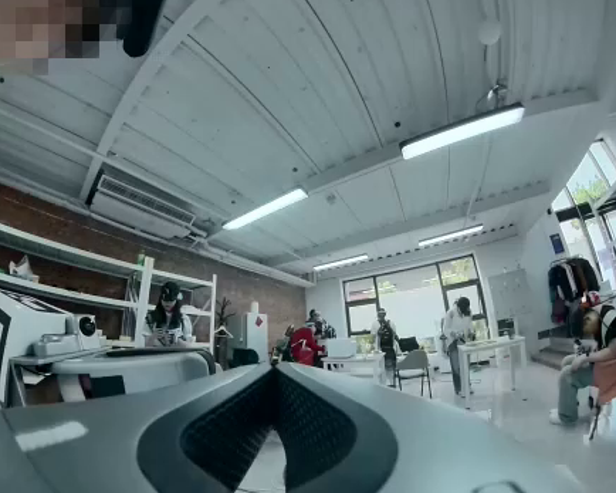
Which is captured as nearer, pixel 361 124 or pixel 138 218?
pixel 361 124

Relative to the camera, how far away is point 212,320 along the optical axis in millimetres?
2685

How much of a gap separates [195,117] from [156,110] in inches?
13.75

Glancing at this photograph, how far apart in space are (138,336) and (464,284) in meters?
6.392

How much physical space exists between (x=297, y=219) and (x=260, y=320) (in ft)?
6.228

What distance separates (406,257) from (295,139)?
4.504 meters

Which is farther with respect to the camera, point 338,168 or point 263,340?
point 263,340

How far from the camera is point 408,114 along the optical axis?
1.799 m

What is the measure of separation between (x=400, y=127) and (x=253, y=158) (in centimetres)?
153.2

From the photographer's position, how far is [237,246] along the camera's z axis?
14.026ft

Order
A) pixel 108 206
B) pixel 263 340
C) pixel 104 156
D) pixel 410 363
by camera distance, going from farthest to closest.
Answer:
pixel 263 340 → pixel 410 363 → pixel 108 206 → pixel 104 156

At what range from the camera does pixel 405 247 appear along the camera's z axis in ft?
16.883

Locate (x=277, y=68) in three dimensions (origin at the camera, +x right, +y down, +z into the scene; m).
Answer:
(-0.188, -1.330, 1.356)

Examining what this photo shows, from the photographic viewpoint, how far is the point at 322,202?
3097mm

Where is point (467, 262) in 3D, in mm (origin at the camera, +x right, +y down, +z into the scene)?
(3985, 333, 4823)

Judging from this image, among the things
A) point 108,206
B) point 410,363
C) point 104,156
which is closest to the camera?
point 104,156

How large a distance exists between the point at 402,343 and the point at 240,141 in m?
5.082

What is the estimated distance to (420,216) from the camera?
3.655m

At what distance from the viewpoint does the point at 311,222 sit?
11.867 feet

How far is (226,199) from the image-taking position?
2807mm

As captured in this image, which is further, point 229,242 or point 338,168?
point 229,242

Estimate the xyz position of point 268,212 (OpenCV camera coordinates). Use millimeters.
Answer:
(-449, -401, 2461)

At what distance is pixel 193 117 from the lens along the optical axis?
1598mm
